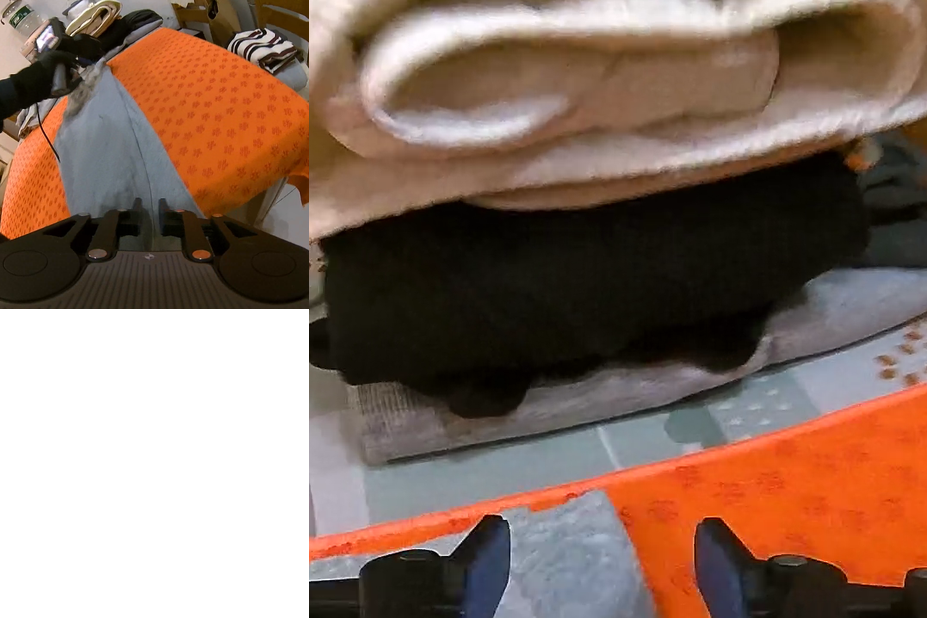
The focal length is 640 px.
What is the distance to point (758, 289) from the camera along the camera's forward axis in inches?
9.30

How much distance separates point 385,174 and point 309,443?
0.129 metres

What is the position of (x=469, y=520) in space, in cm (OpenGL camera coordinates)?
(-5.3, -7.5, -21.7)

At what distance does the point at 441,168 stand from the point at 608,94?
5.2cm

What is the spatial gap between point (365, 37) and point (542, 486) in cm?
16.7

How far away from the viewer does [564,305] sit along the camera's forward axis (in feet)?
0.692

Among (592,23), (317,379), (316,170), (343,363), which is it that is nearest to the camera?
(592,23)

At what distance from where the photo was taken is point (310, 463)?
23.3 centimetres

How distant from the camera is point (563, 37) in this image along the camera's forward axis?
15.2 centimetres

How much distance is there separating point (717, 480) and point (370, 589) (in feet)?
0.577

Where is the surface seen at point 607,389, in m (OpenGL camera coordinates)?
(-0.004, -0.031, -0.247)

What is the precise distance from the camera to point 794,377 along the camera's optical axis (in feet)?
0.947

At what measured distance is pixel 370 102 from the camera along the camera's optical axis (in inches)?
5.43

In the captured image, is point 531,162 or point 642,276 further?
point 642,276

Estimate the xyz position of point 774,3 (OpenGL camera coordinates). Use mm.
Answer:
(44, 86, -162)

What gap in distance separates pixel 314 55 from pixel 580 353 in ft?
0.446

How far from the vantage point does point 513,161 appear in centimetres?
18.1

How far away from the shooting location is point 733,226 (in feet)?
0.730

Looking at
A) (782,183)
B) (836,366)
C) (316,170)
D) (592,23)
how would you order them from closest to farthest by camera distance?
(592,23) < (316,170) < (782,183) < (836,366)

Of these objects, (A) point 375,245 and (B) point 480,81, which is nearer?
(B) point 480,81

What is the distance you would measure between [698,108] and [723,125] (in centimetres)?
1.0

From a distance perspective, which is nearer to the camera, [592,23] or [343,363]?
[592,23]

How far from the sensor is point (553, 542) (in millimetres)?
181
